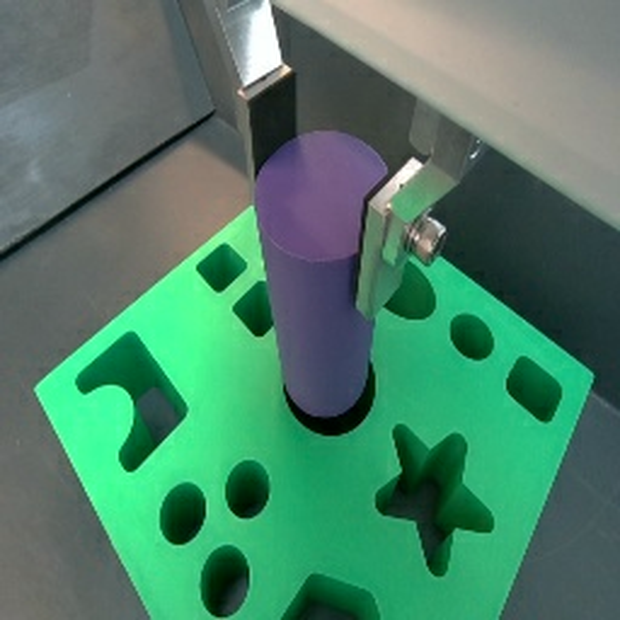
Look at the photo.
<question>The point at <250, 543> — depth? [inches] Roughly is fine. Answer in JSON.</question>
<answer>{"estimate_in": 7}</answer>
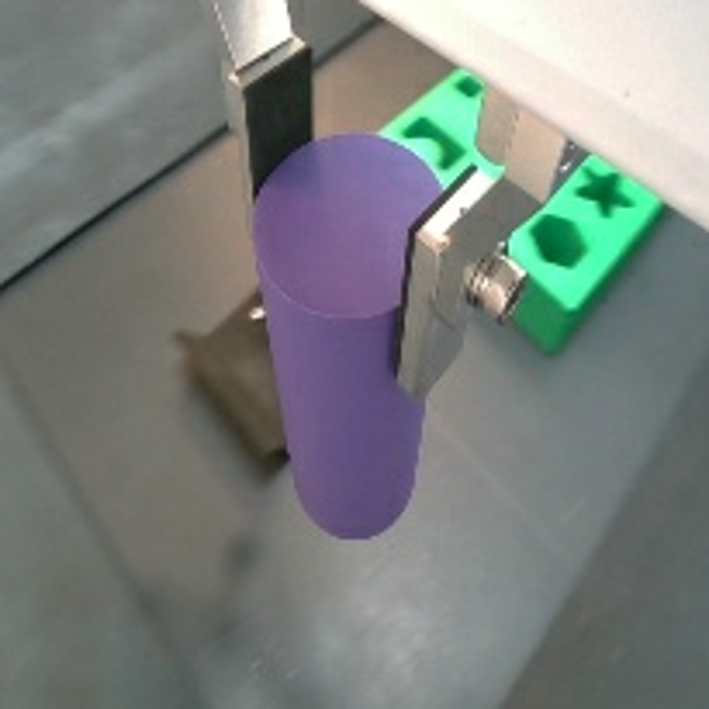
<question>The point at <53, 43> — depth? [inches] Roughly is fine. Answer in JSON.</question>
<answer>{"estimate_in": 21}</answer>
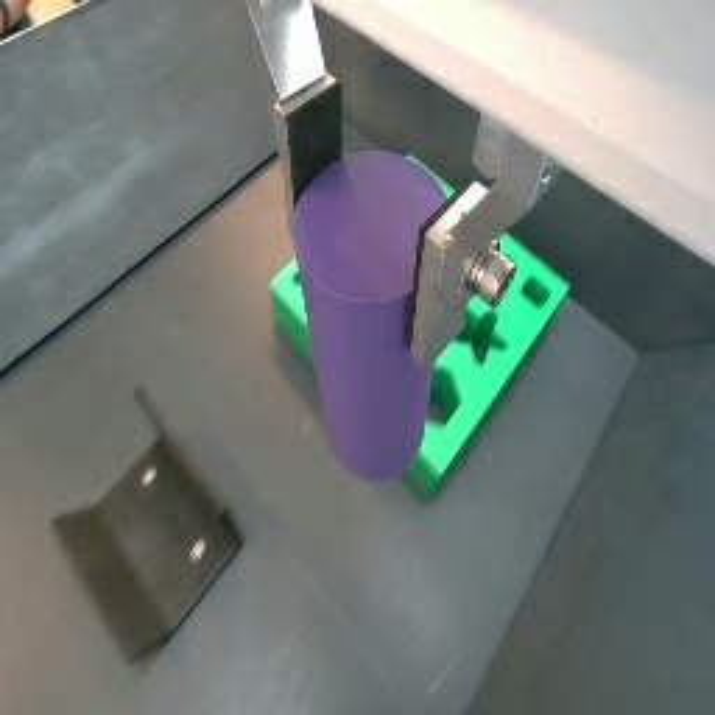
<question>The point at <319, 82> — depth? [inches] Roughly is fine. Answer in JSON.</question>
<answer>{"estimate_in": 5}</answer>
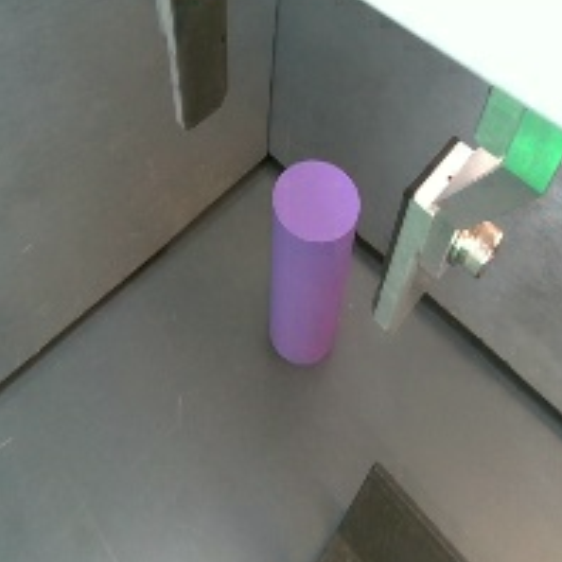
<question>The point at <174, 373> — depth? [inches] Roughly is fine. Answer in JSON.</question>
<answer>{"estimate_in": 12}</answer>
